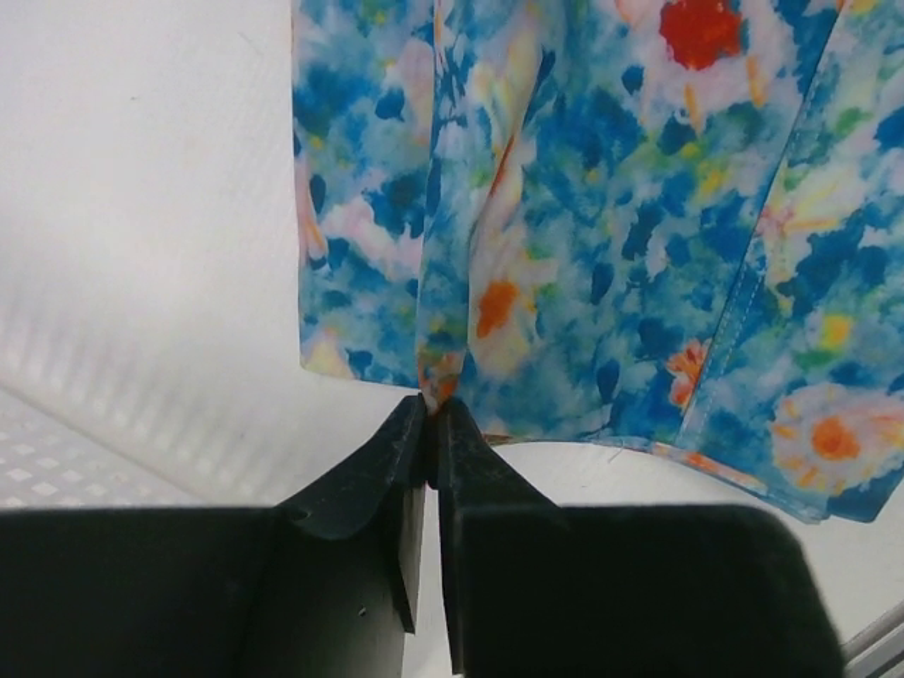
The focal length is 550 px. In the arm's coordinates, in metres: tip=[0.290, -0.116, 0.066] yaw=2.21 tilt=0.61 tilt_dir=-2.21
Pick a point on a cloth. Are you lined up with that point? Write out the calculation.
Cloth: at (608, 222)
Spot straight below the gripper: (466, 350)
Offset right in the picture: about 0.045 m
Offset up in the picture: about 0.046 m
Picture right, in the arm's axes = (cos(yaw), sin(yaw)) = (cos(2.21), sin(2.21)) = (-0.597, 0.803)
Picture up, in the arm's axes = (-sin(yaw), cos(yaw)) = (-0.803, -0.597)
Move = offset right * picture right + offset up * picture up = 0.045 * (-0.597, 0.803) + 0.046 * (-0.803, -0.597) = (-0.064, 0.009) m
New position = tip + move = (0.290, -0.116) + (-0.064, 0.009) = (0.226, -0.107) m
Distance to move = sqrt((-0.064)^2 + 0.009^2) = 0.065 m
Lined up (within 0.02 m)? 0.065 >= 0.02, so no
